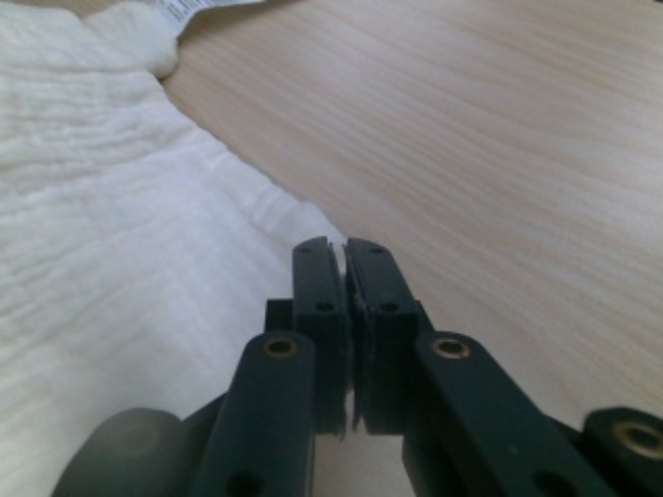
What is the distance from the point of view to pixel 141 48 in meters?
0.201

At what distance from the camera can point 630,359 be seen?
14.9 centimetres

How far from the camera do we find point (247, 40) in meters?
0.228

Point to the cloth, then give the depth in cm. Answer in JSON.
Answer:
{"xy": [15, 208], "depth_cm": 12.9}

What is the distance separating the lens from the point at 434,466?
6.6cm

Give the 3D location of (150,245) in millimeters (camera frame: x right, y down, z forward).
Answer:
(-55, -1, 132)

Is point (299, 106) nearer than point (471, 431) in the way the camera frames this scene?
No

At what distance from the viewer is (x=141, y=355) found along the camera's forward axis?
0.342 ft

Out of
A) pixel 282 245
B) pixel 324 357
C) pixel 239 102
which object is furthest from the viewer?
pixel 239 102

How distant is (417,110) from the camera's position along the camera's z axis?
0.206 metres

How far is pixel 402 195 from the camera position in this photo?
180 mm

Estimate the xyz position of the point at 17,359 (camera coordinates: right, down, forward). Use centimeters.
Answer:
(-7.1, 2.5, 9.6)

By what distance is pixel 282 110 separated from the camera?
20.3cm

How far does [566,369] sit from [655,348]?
0.031 meters

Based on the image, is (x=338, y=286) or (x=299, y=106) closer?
(x=338, y=286)

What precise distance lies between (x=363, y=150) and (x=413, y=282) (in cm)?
6.4

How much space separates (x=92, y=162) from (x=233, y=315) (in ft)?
0.275

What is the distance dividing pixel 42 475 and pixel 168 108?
0.465 feet
